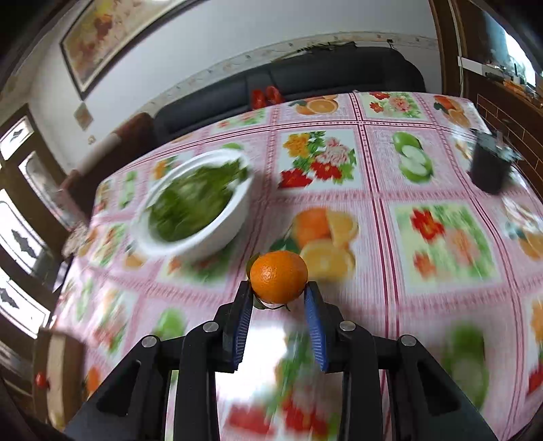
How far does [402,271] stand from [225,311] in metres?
0.131

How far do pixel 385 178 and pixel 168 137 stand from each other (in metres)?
1.533

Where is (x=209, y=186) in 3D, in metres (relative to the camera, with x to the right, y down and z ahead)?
(-0.059, -0.041, 0.174)

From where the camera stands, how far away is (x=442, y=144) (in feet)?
0.649

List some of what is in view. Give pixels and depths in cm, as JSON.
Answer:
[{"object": "orange mandarin", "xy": [277, 278], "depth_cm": 11.1}, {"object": "sofa", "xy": [305, 81], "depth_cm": 92.5}]

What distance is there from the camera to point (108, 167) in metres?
1.031

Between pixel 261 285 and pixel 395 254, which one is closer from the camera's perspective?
pixel 261 285

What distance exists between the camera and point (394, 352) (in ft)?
0.209

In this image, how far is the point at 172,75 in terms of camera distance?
3.624 feet

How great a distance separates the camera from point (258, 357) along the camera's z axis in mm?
134

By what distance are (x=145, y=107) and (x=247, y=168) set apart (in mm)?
1903

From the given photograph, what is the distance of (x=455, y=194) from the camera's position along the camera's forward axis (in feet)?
0.538

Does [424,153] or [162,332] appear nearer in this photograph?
[162,332]

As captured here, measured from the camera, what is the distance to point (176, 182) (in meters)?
0.220

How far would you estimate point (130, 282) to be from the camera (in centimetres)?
22.2

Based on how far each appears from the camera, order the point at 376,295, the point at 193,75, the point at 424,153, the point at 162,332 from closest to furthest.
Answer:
the point at 376,295
the point at 162,332
the point at 424,153
the point at 193,75

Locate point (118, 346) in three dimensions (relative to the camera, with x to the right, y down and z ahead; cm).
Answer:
(-18.7, 13.3, 16.6)

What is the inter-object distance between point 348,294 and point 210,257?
0.136 m
